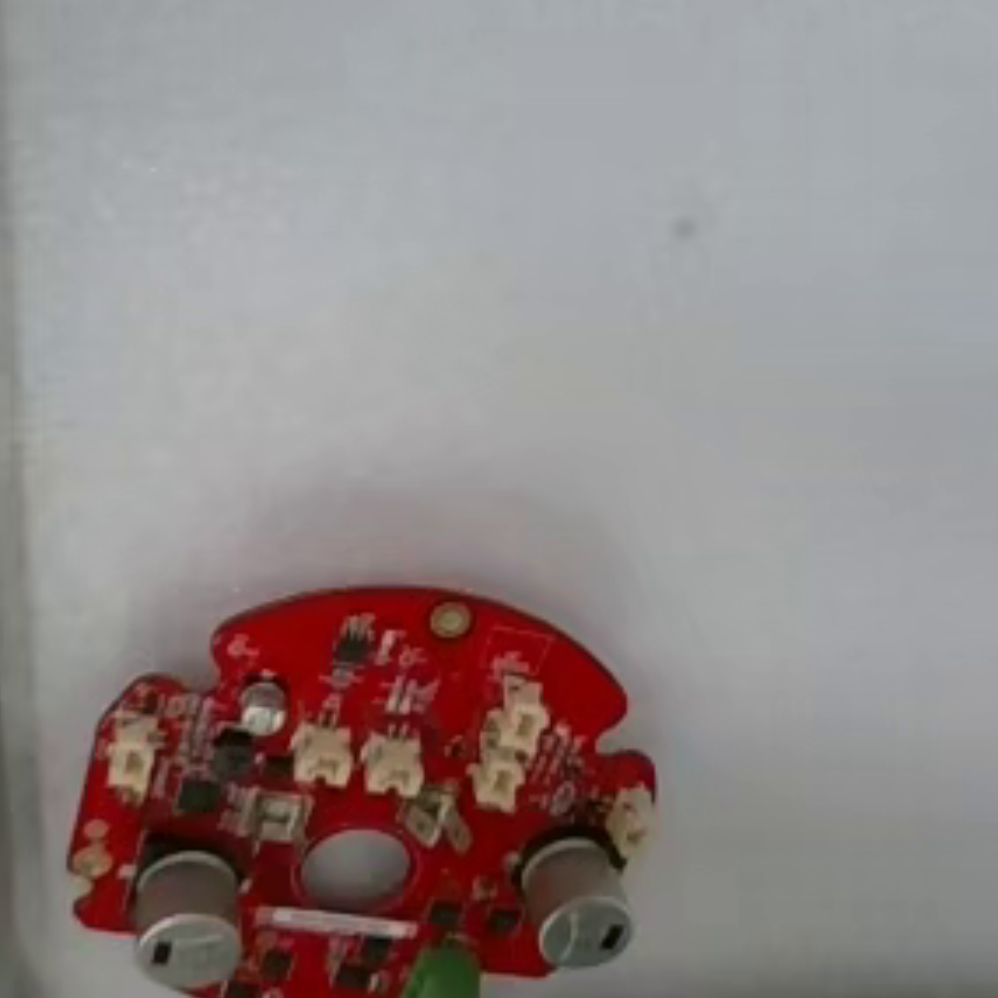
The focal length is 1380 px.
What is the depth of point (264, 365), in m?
0.20
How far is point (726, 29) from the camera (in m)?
0.19
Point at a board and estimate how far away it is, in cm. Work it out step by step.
Location: (355, 807)
Endpoints: (78, 807), (653, 807)
Span in pixels = 653 − 78 = 575 px
Actual span ≈ 9.2 cm
Depth = focal length × actual span / span in pixels = 1380 × 9.2 / 575 = 22.1 cm
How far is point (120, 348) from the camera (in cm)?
19.4
